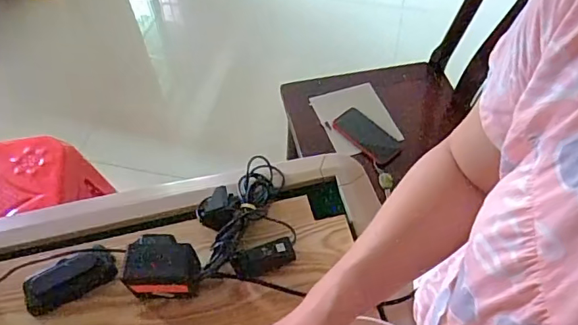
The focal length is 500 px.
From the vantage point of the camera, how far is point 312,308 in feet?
1.31

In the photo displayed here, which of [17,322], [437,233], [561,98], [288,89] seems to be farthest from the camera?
[288,89]

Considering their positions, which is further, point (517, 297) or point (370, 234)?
point (370, 234)

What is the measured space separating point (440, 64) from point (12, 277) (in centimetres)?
107.1

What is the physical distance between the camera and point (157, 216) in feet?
2.27

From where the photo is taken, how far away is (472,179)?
1.431 ft

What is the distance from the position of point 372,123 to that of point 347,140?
79 millimetres

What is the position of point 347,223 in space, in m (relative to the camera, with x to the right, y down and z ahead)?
(0.078, 0.082, 0.668)

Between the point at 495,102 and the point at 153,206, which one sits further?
the point at 153,206

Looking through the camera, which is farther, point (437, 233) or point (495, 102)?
point (437, 233)

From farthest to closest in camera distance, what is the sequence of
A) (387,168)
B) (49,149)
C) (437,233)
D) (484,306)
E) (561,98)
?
(387,168)
(49,149)
(437,233)
(484,306)
(561,98)

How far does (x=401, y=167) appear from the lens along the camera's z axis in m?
1.13

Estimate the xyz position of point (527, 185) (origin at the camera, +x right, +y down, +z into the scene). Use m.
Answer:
(0.150, 0.014, 0.313)

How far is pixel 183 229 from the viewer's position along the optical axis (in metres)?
0.66

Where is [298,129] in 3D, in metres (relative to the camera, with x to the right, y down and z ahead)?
(0.023, -0.079, 1.186)

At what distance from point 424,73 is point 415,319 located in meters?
0.81

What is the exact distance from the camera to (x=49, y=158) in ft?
3.17

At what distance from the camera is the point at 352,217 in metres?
0.68

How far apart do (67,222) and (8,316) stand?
13.4 centimetres

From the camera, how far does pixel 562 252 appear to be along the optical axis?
0.28 meters

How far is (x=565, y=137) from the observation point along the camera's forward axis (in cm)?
28.1

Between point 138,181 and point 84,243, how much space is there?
98.4 cm

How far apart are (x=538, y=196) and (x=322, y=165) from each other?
0.44 m
